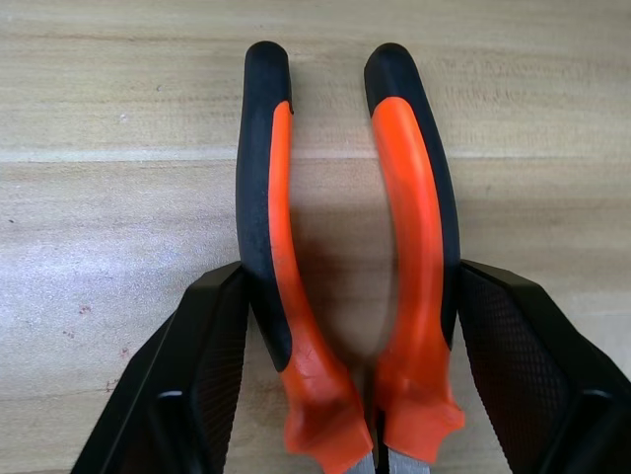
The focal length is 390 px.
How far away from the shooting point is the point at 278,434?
10.1 cm

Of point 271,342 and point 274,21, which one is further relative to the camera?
point 274,21

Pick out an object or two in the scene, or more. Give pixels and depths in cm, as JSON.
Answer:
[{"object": "orange-and-black-handled pliers", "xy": [417, 237], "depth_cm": 9.7}]

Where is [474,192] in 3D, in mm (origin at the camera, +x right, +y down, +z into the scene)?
(52, -14, 123)

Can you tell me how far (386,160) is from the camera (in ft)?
0.353

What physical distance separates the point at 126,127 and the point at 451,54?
0.106 m

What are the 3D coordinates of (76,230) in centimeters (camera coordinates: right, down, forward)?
(-6.3, -0.2, 10.4)

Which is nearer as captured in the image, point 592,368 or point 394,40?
point 592,368

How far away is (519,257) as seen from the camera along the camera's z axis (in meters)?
0.121

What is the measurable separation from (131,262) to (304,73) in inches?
2.97

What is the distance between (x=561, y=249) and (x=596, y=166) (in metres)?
0.034

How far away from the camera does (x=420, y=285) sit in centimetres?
9.4

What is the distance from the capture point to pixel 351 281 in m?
0.110

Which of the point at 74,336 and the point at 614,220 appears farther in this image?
the point at 614,220

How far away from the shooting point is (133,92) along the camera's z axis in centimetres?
11.2

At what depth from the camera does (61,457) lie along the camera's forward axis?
0.097 meters

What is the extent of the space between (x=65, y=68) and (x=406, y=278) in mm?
112

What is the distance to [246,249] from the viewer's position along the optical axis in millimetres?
91
